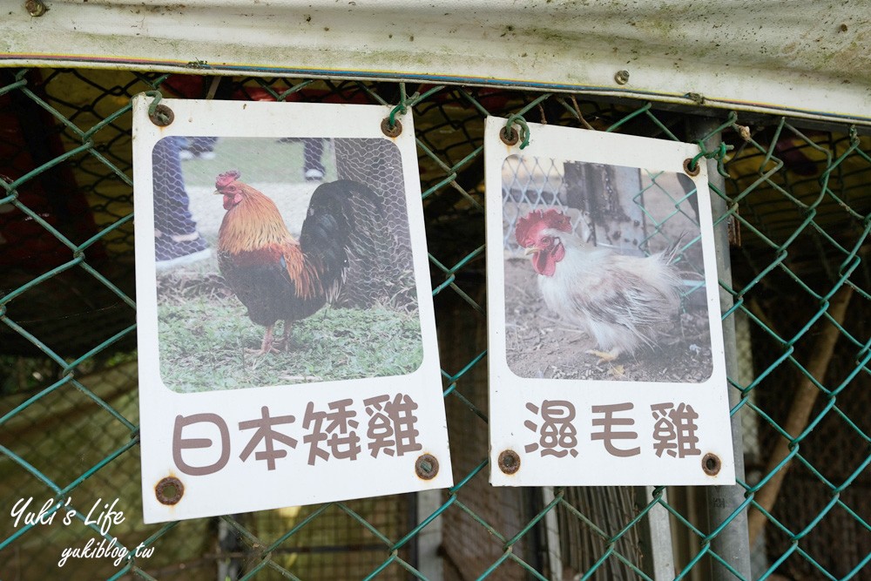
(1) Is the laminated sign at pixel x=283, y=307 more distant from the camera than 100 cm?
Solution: Nope.
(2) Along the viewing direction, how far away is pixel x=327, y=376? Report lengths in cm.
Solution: About 65.4 cm.
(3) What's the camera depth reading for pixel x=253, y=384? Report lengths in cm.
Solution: About 64.0 cm.
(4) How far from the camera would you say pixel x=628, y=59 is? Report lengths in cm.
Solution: About 75.9 cm.
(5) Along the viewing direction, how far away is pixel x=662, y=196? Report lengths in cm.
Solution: About 76.5 cm.
